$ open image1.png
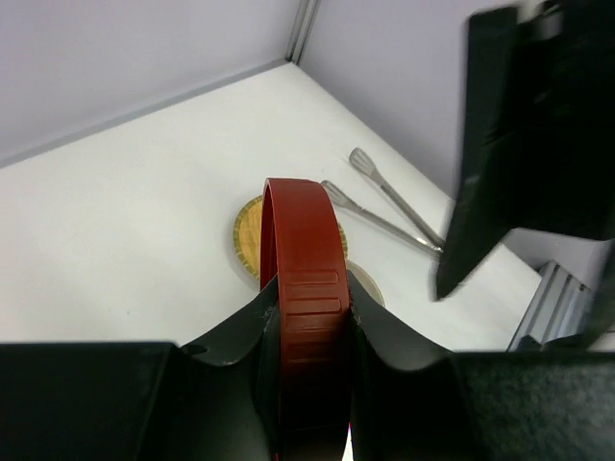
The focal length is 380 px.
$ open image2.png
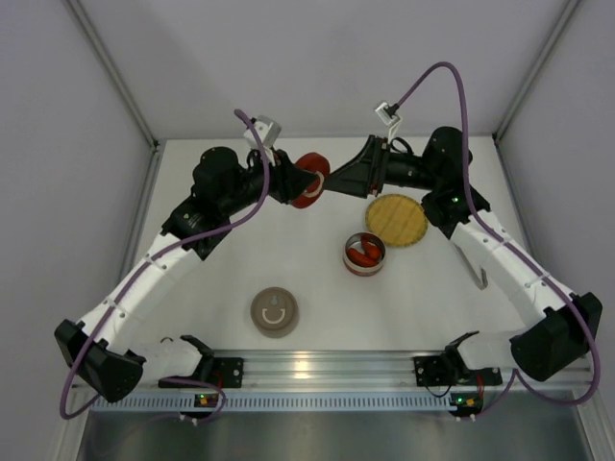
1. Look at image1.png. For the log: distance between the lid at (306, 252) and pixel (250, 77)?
29.6 inches
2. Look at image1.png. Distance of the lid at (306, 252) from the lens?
4.4 inches
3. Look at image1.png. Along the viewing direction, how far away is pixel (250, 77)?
30.6 inches
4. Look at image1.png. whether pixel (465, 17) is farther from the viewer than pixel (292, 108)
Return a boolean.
False
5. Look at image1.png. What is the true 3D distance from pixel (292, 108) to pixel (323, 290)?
28.1 inches
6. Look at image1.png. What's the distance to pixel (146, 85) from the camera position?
24.8 inches
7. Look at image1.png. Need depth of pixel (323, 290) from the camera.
4.3 inches
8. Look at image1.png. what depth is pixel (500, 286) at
26.7 inches
